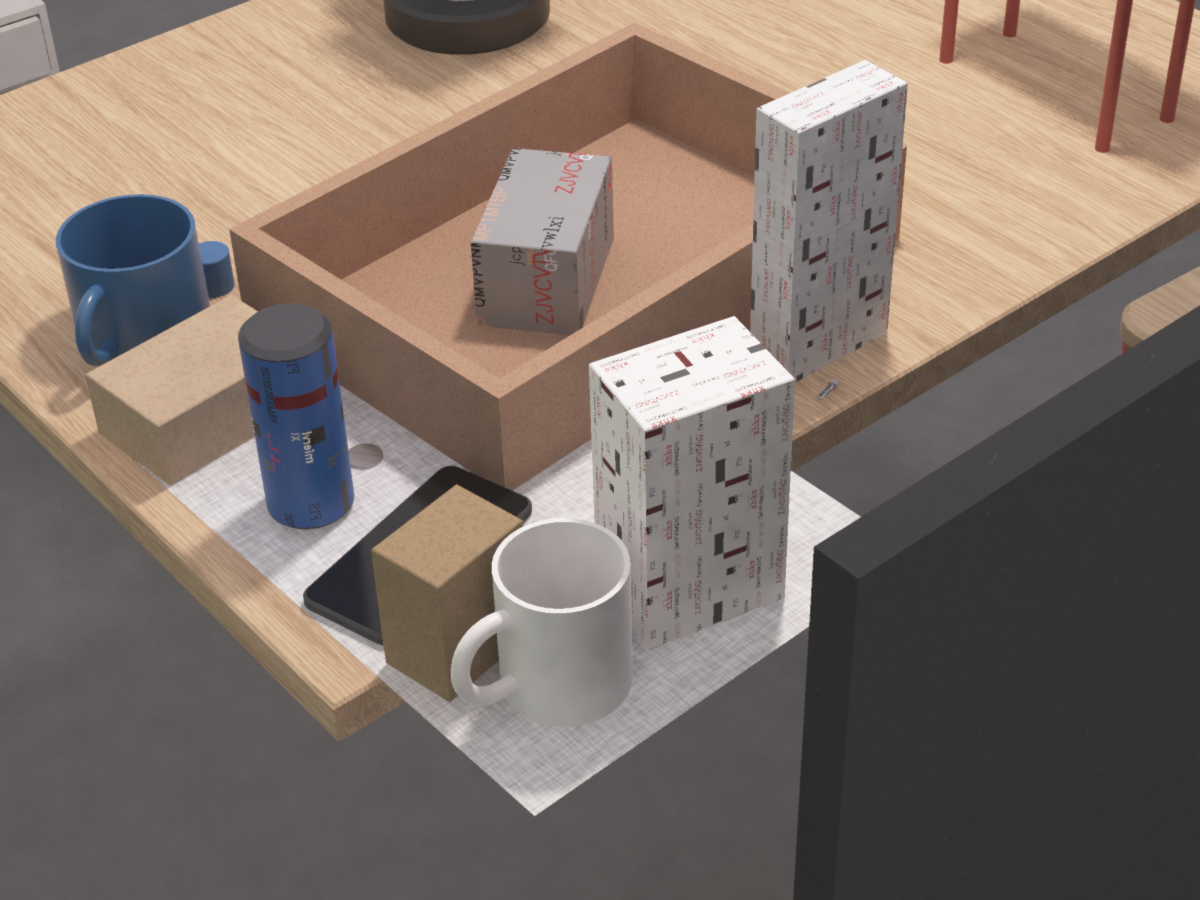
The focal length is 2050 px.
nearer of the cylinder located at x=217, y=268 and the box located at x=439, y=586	the box
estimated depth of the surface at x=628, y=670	1.1 m
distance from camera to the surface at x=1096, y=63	1.6 m
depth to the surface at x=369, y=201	1.4 m
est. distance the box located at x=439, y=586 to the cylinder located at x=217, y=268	0.4 m
